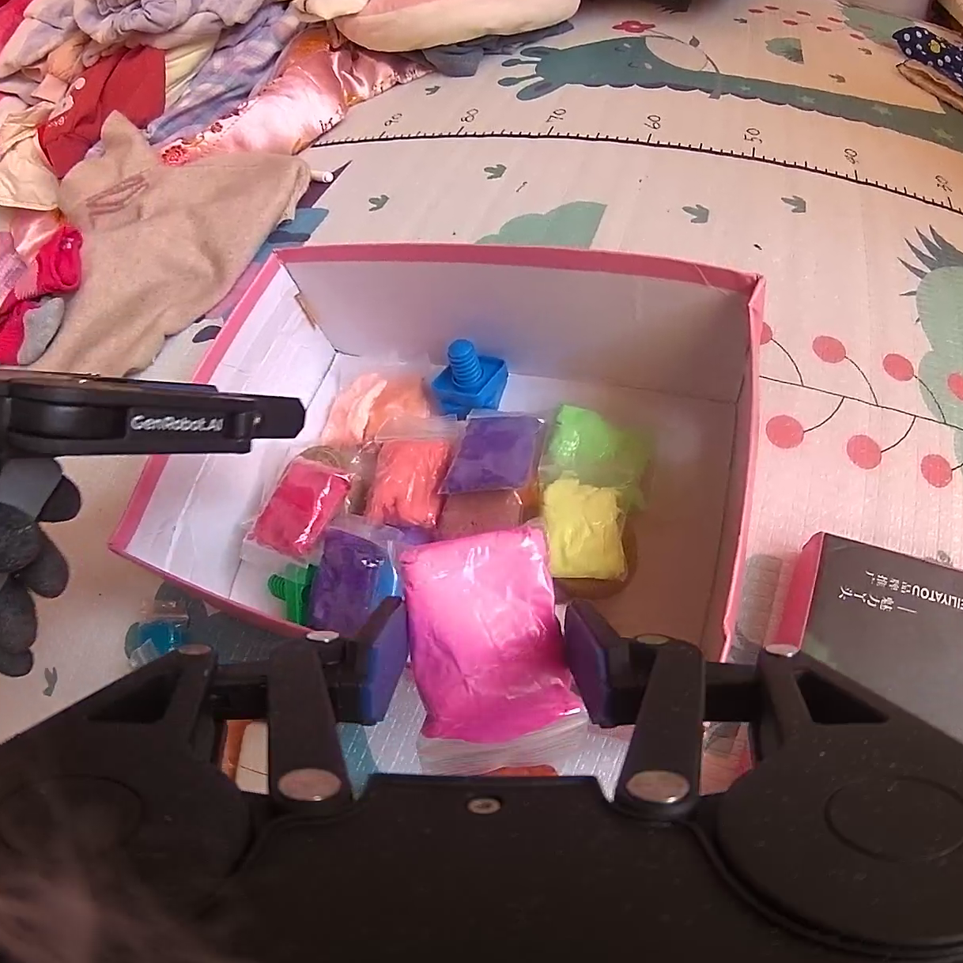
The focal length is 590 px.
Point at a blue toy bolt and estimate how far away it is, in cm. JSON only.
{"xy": [474, 381], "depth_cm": 34.1}
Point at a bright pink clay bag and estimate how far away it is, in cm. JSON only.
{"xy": [488, 649], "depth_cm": 13.2}
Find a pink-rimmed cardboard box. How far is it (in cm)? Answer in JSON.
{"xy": [650, 342], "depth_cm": 30.4}
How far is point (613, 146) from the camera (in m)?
0.476
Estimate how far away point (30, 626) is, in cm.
16.1
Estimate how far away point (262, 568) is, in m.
0.311
